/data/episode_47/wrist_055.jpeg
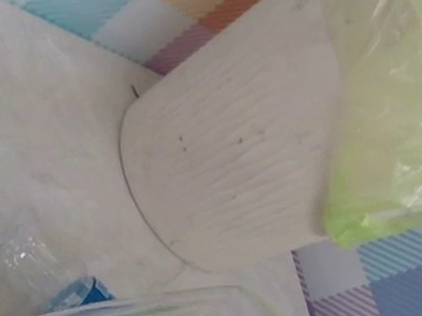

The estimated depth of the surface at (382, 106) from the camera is 38.9 centimeters.
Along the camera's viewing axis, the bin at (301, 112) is 43.0 centimeters out.
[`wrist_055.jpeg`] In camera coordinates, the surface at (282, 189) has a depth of 46.1 centimeters.
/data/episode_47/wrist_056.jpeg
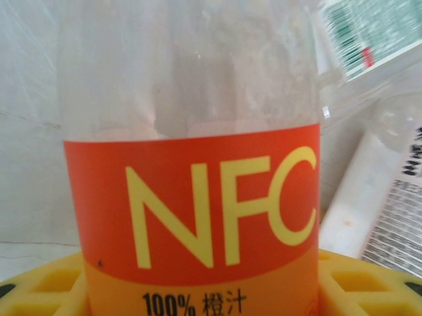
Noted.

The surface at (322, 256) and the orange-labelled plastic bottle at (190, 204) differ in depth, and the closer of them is the orange-labelled plastic bottle at (190, 204).
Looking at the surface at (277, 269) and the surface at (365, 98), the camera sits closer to the surface at (277, 269).
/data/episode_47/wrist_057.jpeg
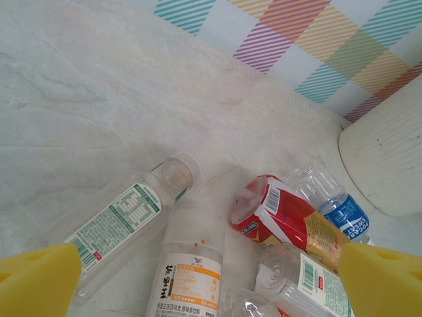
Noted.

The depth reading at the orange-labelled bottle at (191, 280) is 19.8 centimeters.
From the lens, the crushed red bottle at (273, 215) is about 27.0 centimeters away.
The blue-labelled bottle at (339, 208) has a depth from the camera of 35.3 centimeters.
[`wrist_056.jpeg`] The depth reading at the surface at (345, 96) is 7.9 centimeters.
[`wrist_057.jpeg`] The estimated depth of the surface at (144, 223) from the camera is 20.1 centimeters.
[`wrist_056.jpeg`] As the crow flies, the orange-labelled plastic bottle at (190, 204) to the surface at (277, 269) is 2.3 centimeters.
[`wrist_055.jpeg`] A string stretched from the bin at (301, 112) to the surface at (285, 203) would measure 8.3 centimeters.
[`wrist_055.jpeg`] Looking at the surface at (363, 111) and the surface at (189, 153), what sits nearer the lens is the surface at (363, 111).
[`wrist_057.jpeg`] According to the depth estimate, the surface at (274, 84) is 55.3 centimeters from the camera.
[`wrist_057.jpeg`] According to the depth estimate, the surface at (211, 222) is 23.7 centimeters from the camera.
